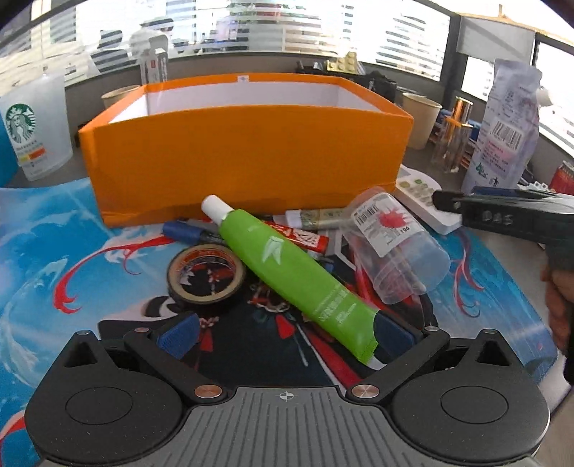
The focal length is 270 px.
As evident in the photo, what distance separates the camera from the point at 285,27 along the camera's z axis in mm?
407

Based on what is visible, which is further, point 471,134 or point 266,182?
point 471,134

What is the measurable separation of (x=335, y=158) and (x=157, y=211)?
168 millimetres

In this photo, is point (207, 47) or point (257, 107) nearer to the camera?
point (257, 107)

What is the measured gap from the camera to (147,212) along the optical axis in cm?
22.3

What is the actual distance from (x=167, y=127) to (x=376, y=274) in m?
0.192

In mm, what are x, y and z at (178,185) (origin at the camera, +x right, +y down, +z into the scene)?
(-95, -54, 215)

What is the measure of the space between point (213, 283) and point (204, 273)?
13 millimetres

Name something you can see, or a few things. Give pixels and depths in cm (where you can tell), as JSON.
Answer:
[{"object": "green tube", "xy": [287, 277], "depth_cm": 16.4}, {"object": "printed blue mat", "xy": [53, 259]}, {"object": "white remote", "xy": [423, 200], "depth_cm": 25.5}, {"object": "open orange box", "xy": [243, 151], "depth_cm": 20.7}, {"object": "black tape roll", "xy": [206, 278], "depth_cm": 18.8}, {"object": "clear plastic container", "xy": [394, 247]}]

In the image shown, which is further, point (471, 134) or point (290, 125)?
point (471, 134)

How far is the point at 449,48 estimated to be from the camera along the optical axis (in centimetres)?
44.8

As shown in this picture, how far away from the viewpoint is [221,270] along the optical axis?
195 mm

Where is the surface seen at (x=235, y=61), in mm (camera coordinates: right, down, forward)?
(-106, -375, 439)

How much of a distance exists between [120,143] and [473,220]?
271 mm

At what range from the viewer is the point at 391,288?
0.175 metres

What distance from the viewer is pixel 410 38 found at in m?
0.438

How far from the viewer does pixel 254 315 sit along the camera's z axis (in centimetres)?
16.9

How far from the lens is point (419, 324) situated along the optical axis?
0.169 meters
